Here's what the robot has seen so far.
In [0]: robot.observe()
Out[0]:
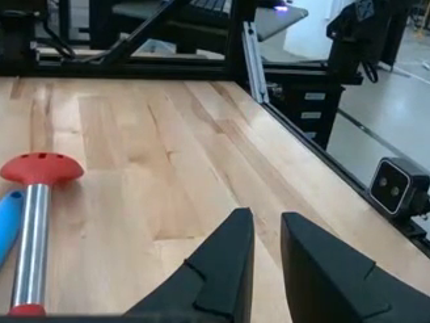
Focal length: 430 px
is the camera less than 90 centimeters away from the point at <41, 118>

Yes.

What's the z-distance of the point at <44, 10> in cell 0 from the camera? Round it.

62 centimeters.

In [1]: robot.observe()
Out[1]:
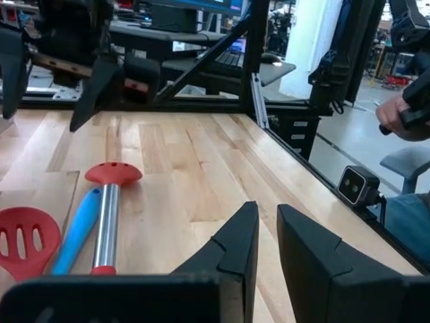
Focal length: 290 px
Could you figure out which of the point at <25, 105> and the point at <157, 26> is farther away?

The point at <157, 26>.

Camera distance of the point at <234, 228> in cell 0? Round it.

9 centimeters.

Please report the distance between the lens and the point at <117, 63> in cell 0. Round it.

69 centimeters.

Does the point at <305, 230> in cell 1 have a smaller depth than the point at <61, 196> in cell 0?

Yes.

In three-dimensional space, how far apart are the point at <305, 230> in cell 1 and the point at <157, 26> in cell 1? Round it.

114 centimeters.

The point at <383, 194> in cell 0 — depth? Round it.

41 centimeters.

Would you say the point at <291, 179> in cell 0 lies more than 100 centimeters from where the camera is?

No.

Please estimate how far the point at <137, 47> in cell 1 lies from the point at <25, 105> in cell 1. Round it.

48 centimeters.

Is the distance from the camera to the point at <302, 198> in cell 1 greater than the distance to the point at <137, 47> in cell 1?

No.

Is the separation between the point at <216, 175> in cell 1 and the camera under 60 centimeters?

Yes.

